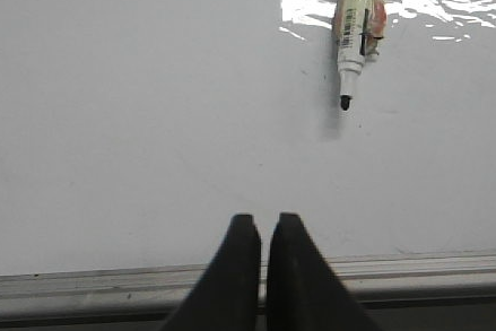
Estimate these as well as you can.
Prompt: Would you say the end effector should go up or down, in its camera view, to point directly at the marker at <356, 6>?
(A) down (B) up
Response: (B) up

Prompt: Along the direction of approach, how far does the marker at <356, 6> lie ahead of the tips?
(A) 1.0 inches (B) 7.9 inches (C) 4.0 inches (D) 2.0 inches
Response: (B) 7.9 inches

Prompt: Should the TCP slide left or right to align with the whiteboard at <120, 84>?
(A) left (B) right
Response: (A) left

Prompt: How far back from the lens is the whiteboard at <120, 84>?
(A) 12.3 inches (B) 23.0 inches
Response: (A) 12.3 inches

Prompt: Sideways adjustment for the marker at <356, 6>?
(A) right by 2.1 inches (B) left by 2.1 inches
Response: (A) right by 2.1 inches

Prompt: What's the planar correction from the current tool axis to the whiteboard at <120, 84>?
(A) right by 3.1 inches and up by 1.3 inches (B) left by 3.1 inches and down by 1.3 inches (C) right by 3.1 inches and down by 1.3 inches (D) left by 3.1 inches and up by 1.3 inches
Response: (B) left by 3.1 inches and down by 1.3 inches

